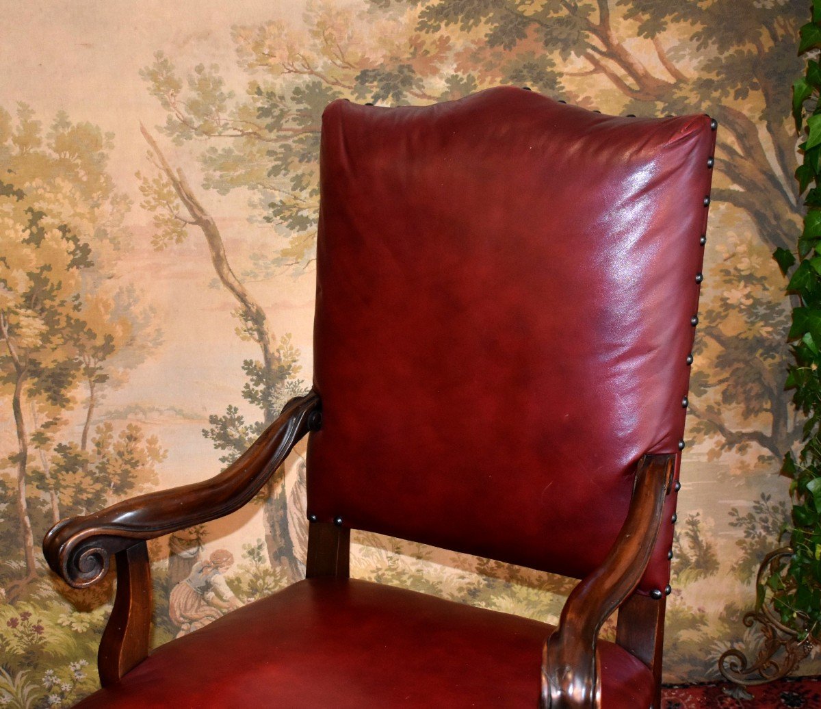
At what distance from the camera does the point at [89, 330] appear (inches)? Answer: Its depth is about 81.6 inches.
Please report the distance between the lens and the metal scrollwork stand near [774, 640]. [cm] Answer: About 209.1 centimeters from the camera.
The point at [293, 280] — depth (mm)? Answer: Around 2095 millimeters.
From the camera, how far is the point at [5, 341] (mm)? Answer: About 2062 millimeters.
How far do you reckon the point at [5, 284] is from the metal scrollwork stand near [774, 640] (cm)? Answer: It's about 144.3 centimeters.
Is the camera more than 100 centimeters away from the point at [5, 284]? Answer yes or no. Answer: Yes
